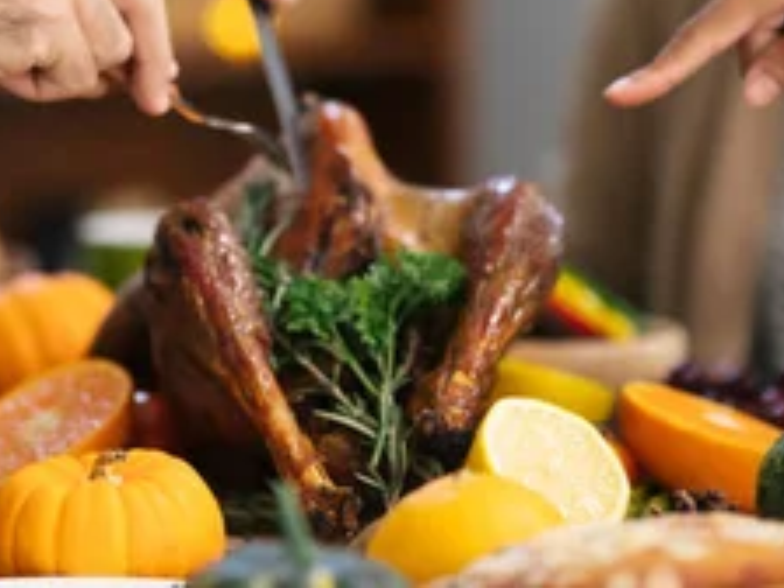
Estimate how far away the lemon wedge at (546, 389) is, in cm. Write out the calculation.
Opposite edges: (496, 375), (614, 405)
True span ≈ 5.1 cm
Span in pixels = √((614 - 496)² + (405 - 375)²) = 122 px
Focal length ≈ 4540 px
Distance from the camera = focal length · true span / span in pixels = 4540 · 5.1 / 122 = 189.8 cm
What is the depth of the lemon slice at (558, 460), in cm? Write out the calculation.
Opposite edges: (479, 424), (630, 505)
True span ≈ 6.6 cm
Span in pixels = √((630 - 479)² + (505 - 424)²) = 171 px
Distance from the camera = focal length · true span / span in pixels = 4540 · 6.6 / 171 = 175.2 cm
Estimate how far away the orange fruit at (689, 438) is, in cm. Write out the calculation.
Opposite edges: (615, 415), (762, 464)
True span ≈ 6.3 cm
Span in pixels = √((762 - 615)² + (464 - 415)²) = 155 px
Distance from the camera = focal length · true span / span in pixels = 4540 · 6.3 / 155 = 184.5 cm
